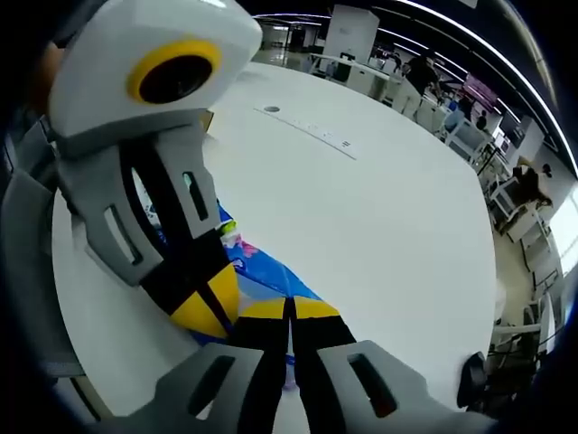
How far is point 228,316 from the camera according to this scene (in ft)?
0.320

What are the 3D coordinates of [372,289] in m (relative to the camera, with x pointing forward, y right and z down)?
(0.192, 0.095, 0.087)

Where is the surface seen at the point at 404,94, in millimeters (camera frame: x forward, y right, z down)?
(1755, 1461, -1524)

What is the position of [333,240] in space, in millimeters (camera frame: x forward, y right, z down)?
(227, 53, 32)

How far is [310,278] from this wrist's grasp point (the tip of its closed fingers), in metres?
0.068

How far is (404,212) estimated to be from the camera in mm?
277

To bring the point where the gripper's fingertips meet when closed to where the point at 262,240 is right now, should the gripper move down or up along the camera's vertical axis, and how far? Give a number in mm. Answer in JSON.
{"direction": "up", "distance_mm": 25}

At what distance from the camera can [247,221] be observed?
8.86 inches

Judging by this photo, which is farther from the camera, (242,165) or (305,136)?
(305,136)

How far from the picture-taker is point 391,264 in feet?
0.706

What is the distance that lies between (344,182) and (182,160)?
0.843 ft

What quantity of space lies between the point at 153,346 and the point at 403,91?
282.6cm

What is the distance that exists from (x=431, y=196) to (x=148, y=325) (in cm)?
50.7

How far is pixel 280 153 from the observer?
0.318 metres

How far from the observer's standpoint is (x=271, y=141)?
0.337 m

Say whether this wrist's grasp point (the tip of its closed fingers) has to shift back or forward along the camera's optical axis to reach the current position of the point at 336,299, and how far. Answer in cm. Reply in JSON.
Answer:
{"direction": "forward", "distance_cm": 5.4}

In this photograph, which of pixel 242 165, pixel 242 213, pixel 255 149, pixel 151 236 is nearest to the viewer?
pixel 151 236

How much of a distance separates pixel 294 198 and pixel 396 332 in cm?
21.6

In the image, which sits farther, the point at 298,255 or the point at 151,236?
the point at 298,255

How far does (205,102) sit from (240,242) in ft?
0.447

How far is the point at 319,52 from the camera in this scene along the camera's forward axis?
3864mm

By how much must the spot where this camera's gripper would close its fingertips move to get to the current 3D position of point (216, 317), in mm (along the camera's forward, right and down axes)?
(-39, -52, 2)

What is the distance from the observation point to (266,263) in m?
0.154

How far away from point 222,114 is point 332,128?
0.874 feet

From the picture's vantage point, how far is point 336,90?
0.670 meters

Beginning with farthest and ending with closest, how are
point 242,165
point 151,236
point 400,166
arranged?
point 400,166
point 242,165
point 151,236

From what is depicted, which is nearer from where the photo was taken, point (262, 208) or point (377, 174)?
point (262, 208)
